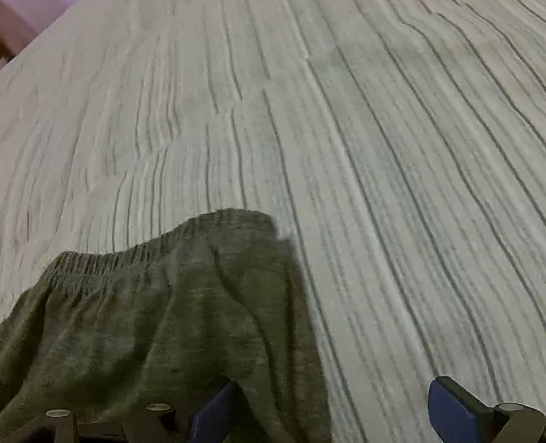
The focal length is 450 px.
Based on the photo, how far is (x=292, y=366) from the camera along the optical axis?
149 millimetres

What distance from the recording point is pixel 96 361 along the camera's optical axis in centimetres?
17.0

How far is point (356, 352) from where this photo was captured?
5.69 inches

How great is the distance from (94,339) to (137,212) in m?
0.092

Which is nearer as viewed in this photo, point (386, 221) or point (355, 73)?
point (386, 221)

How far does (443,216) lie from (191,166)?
144mm

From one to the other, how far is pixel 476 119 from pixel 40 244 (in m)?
0.294

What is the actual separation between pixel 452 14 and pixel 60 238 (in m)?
0.282

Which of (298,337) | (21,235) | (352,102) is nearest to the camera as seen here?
(298,337)

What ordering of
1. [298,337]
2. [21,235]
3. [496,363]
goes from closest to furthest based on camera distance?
1. [496,363]
2. [298,337]
3. [21,235]

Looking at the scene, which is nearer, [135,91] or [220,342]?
[220,342]

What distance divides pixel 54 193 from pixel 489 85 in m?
0.316

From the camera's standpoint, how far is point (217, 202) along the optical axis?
21.9 centimetres

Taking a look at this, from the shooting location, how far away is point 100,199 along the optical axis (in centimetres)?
28.5

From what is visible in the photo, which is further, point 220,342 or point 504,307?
point 220,342

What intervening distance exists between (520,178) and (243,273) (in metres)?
0.113

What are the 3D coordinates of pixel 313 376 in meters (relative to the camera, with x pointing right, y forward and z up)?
(0.013, 0.146, -0.052)

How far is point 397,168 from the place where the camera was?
0.176 meters

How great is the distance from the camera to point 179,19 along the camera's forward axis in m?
0.396

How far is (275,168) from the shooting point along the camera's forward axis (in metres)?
0.212

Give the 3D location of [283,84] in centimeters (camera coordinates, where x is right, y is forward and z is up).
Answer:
(0.5, 24.7, 7.8)

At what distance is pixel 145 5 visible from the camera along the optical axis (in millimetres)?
497

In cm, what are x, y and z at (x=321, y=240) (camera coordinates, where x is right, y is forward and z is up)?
(1.9, 17.6, -0.7)
